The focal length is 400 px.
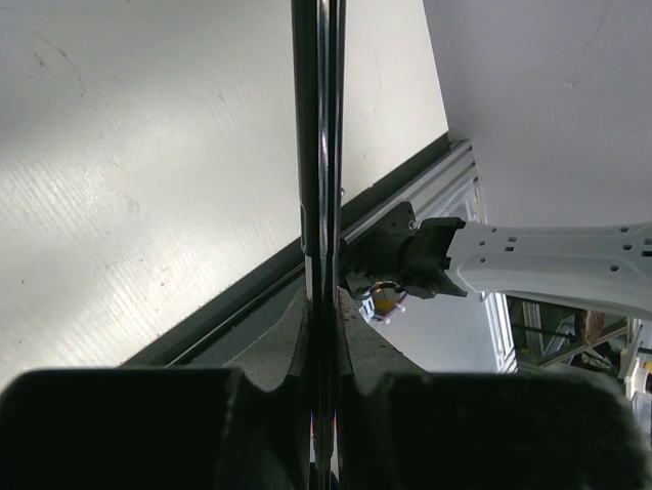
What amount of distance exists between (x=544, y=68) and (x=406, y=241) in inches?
13.34

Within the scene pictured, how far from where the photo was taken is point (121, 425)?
31 mm

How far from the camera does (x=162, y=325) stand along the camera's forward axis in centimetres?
36.7

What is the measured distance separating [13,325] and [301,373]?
311 millimetres

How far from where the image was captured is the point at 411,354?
0.643 m

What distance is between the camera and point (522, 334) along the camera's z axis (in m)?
2.620

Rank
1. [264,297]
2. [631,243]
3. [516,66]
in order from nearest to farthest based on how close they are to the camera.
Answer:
[631,243]
[264,297]
[516,66]

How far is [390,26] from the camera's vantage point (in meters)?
0.535

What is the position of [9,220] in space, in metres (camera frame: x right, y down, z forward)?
(-0.224, -0.017, 0.283)

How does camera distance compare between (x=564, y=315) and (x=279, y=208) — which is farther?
(x=564, y=315)

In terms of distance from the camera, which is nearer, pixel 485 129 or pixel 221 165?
pixel 221 165

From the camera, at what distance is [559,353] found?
2547mm

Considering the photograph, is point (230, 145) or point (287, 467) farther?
point (230, 145)

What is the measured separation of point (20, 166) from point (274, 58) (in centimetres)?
25.1

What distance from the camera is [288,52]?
0.428 metres

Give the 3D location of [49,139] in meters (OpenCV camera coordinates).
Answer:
(-0.202, -0.077, 0.294)

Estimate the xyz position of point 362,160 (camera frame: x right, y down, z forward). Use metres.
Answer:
(0.048, -0.110, 0.527)

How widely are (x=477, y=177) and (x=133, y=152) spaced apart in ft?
1.954

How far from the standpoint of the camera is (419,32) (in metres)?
0.579

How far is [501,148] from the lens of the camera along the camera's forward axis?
67.7 centimetres

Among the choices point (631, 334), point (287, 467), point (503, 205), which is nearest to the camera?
point (287, 467)

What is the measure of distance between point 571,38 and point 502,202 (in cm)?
28.0

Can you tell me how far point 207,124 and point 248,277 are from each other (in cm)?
15.8
